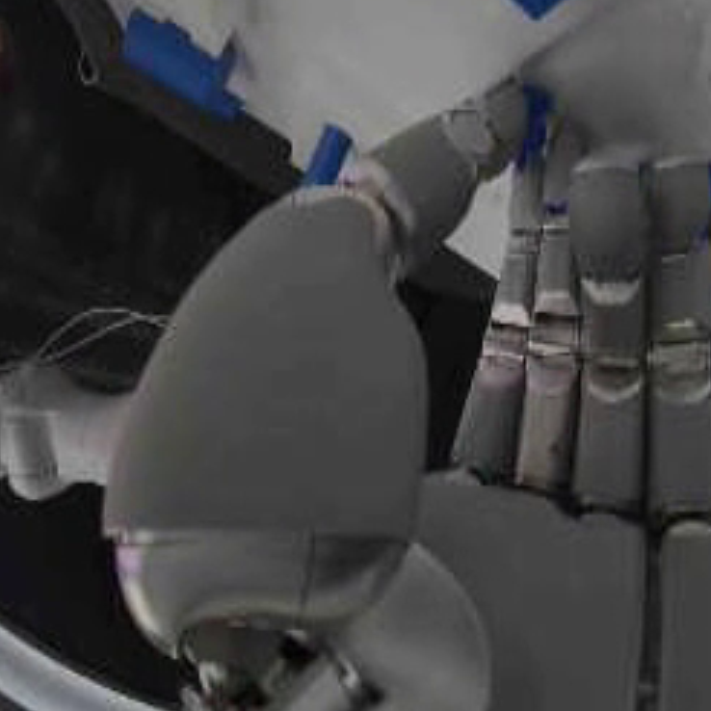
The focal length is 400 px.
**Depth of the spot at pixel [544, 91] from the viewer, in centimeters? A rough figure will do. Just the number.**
10

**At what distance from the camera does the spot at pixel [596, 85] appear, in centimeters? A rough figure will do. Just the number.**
8

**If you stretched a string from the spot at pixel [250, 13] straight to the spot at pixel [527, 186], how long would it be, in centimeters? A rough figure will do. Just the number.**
14

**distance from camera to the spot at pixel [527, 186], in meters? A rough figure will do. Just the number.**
0.11

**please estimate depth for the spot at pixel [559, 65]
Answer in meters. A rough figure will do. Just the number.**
0.08

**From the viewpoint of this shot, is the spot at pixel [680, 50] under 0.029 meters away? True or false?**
False

